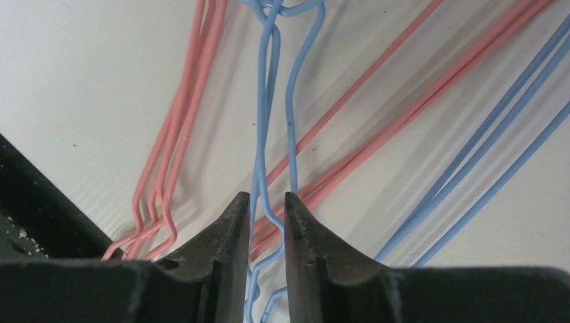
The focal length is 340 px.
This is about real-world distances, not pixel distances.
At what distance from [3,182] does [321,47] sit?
239 millimetres

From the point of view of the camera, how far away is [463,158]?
7.37 inches

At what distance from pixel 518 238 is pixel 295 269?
0.157 meters

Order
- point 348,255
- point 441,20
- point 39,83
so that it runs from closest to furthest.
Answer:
point 348,255 < point 441,20 < point 39,83

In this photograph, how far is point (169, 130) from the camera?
200mm

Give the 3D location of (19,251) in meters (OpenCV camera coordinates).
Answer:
(-0.184, 0.062, 0.222)

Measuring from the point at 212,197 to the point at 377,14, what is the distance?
14.0 cm

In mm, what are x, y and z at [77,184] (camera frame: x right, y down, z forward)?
(-137, 15, 213)

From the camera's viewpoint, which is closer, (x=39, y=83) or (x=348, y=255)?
(x=348, y=255)

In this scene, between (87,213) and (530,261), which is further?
(87,213)

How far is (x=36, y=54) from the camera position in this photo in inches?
7.92

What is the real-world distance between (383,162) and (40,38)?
0.222 meters

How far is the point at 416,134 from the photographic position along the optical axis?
18.8cm

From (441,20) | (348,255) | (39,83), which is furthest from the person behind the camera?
(39,83)

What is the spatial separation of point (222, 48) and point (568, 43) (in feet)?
0.592

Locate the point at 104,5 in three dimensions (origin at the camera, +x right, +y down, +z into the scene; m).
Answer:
(-0.108, -0.093, 0.192)

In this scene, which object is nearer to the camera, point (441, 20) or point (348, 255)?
point (348, 255)

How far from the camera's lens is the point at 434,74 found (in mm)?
182

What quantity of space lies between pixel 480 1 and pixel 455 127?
6.5 centimetres

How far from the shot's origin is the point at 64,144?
0.209m

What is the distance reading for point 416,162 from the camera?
19.0cm

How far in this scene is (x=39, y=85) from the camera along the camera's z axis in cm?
20.4

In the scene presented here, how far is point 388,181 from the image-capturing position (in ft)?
0.633
